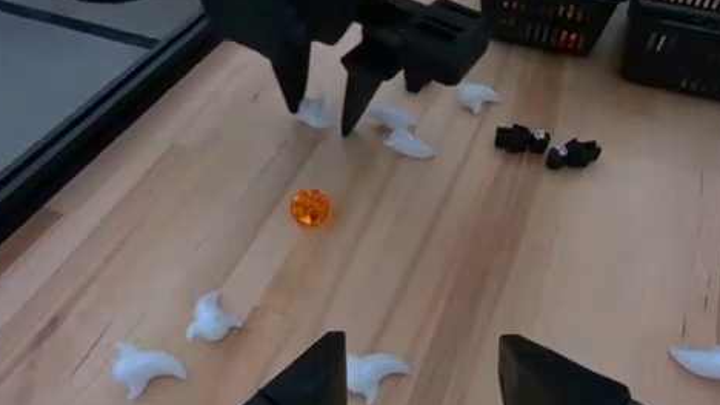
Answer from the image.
Find: distance between gripper tips and the orange ball.
(1) 20 centimeters (2) 4 centimeters (3) 9 centimeters
-> (1)
What distance lies between the white ghost at pixel x=719, y=362 and the tips of the gripper?
(1) 19 centimeters (2) 167 centimeters (3) 81 centimeters (4) 40 centimeters
-> (1)
